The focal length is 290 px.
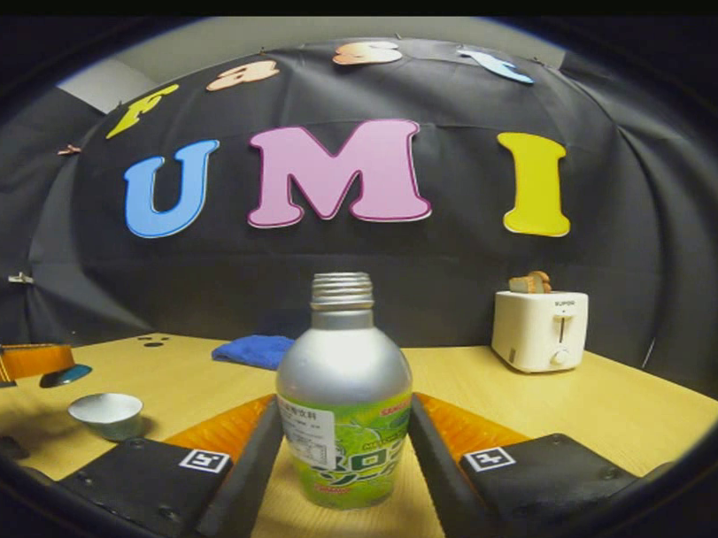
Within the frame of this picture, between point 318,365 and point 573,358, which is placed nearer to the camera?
point 318,365

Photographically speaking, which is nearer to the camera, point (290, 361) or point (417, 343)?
point (290, 361)

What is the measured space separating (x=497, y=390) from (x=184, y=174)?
77.4 centimetres

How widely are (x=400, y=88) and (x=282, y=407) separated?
719 mm

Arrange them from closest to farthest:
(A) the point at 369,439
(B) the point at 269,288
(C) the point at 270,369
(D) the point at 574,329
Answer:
(A) the point at 369,439, (D) the point at 574,329, (C) the point at 270,369, (B) the point at 269,288

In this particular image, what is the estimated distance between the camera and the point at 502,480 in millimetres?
50

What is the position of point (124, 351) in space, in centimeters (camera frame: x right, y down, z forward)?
(-56.9, 21.2, 48.2)

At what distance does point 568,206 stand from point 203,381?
2.868 feet

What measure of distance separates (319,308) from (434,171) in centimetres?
54.2

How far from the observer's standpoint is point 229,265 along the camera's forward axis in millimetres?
600

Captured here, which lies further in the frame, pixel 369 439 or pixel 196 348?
pixel 196 348

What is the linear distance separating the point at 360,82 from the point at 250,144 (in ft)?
1.02

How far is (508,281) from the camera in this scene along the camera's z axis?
22.97 inches

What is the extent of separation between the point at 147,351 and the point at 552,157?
1.10 meters

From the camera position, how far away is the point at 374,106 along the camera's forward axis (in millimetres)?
545

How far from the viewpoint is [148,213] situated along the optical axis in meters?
0.52

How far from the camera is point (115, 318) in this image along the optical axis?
52.6 cm

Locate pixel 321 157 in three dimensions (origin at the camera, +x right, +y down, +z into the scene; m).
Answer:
(-0.076, -0.272, 0.562)

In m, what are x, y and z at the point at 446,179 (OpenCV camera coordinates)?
(0.187, -0.220, 0.559)

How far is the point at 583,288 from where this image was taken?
21.69 inches

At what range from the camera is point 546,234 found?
0.55 metres

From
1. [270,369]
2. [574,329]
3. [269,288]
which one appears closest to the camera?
[574,329]

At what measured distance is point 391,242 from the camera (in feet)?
1.92
